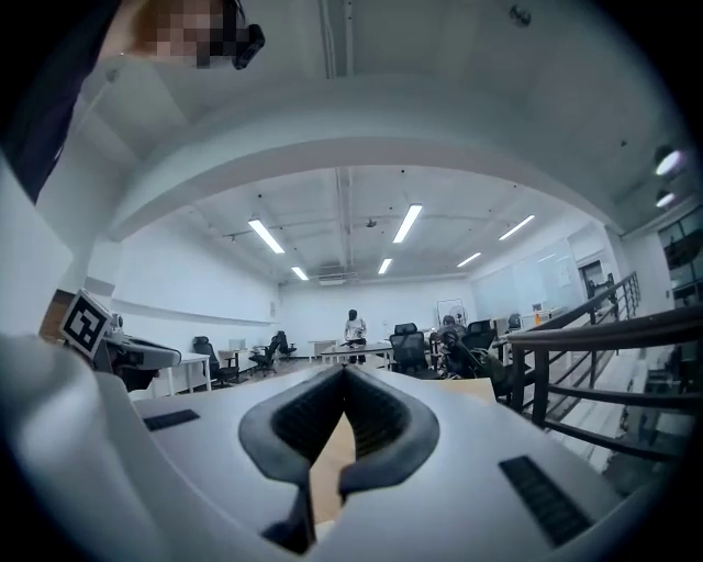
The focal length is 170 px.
**Question:** Pixel (457, 298) — depth?
[a] 11.1 ft [b] 4.4 ft [c] 7.0 ft [d] 17.6 ft
**Answer:** d

**Question:** How far apart, point to point, are pixel (275, 188) and pixel (224, 242)?
[a] 13.3 ft [b] 6.3 ft
**Answer:** b

**Question:** What's the distance to pixel (254, 338) from the camera position?
[a] 14.1 ft [b] 9.0 ft
**Answer:** a

**Question:** Where along the depth axis is pixel (436, 173), counting from the camera?
[a] 8.1 ft [b] 33.3 ft [c] 16.5 ft [d] 4.0 ft
**Answer:** a

